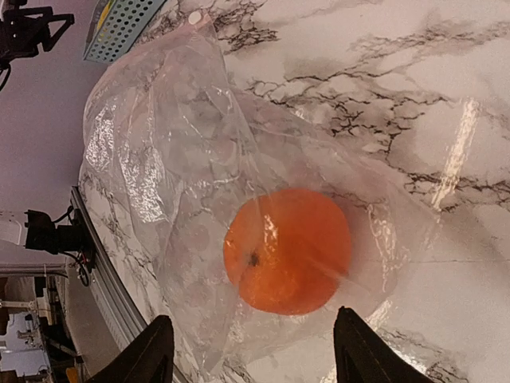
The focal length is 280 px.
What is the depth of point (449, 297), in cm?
11.9
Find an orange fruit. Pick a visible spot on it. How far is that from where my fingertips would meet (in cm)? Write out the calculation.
Where the fingertips would meet: at (251, 328), depth ≈ 9.4 cm
Orange fruit: at (288, 243), depth ≈ 13.1 cm
Forward = object depth - fingertip depth = 13.1 - 9.4 = 3.7 cm
Right of the fingertips ≈ 1.8 cm
Down from the fingertips ≈ -2.5 cm
Distance = √(forward² + right² + down²) = √(3.7² + 1.8² + (-2.5)²) = 4.8 cm
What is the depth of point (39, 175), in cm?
61.4
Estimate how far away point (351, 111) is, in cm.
17.2
